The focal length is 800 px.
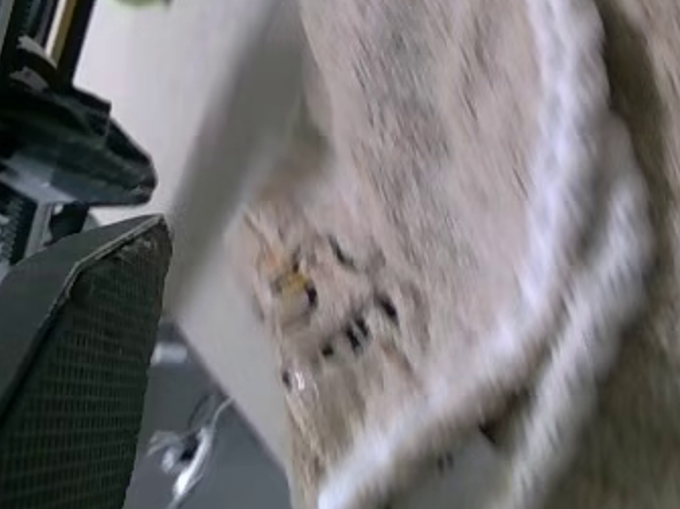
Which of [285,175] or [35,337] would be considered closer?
[35,337]

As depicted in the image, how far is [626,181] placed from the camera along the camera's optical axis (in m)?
0.119

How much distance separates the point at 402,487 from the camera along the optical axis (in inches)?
5.31

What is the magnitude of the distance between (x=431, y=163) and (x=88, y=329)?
0.357ft

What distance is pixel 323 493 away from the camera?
141mm

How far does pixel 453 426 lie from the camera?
13.3cm

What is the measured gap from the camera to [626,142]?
0.393ft

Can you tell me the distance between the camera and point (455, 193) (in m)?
0.163

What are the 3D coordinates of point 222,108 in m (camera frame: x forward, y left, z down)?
(0.360, 0.053, -0.067)

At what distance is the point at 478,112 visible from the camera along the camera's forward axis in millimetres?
152

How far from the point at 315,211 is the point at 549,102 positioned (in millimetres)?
105

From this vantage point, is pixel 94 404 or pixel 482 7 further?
pixel 482 7

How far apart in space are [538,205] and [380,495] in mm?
53

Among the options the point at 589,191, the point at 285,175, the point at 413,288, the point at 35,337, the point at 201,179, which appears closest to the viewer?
the point at 35,337

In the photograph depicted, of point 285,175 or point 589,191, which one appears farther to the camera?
point 285,175

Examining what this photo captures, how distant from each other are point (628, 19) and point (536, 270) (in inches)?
1.62

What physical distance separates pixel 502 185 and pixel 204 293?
0.217m

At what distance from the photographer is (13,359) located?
0.216 feet

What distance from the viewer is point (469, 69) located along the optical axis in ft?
0.503

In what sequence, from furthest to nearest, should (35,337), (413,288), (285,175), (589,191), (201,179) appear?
(201,179) > (285,175) > (413,288) > (589,191) > (35,337)

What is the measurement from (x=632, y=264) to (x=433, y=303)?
0.181 feet

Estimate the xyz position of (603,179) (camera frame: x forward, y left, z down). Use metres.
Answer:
(0.120, -0.040, -0.012)

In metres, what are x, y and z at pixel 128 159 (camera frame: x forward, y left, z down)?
(0.237, 0.062, -0.029)
